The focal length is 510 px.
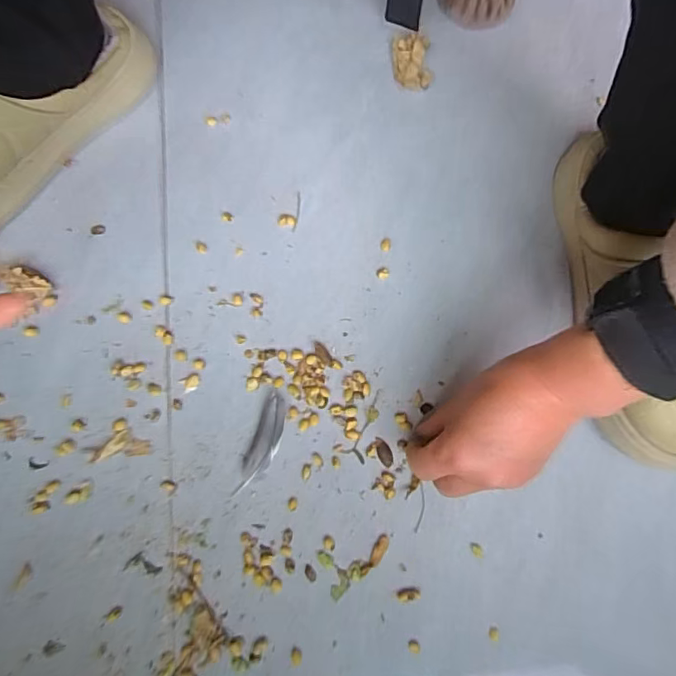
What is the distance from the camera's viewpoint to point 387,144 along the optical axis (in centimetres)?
45.6

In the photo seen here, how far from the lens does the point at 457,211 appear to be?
1.446 feet

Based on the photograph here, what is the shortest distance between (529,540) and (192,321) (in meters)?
0.310

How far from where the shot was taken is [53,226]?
16.91 inches

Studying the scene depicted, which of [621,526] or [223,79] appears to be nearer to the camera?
[621,526]

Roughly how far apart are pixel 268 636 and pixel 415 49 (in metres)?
0.494

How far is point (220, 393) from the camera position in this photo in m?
0.401

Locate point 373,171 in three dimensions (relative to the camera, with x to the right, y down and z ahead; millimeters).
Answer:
(31, -146, 449)

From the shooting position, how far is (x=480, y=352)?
40.9 cm

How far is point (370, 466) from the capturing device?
1.278 feet

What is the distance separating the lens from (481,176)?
0.449 metres

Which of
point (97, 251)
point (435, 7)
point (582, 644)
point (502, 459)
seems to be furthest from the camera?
point (435, 7)

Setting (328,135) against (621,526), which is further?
(328,135)

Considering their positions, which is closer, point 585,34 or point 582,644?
point 582,644

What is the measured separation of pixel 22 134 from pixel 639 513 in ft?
1.788

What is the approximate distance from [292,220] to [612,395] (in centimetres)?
28.1

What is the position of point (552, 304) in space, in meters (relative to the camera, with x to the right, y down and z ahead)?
(0.177, -0.028, 0.420)

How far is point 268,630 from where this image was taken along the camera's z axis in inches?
14.26

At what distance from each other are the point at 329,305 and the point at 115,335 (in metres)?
0.174

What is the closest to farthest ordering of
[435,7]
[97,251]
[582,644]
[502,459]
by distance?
[502,459], [582,644], [97,251], [435,7]

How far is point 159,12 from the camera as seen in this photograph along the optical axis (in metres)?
0.491

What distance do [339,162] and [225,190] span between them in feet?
0.337

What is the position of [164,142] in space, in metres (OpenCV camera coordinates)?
(-0.156, -0.176, 0.460)
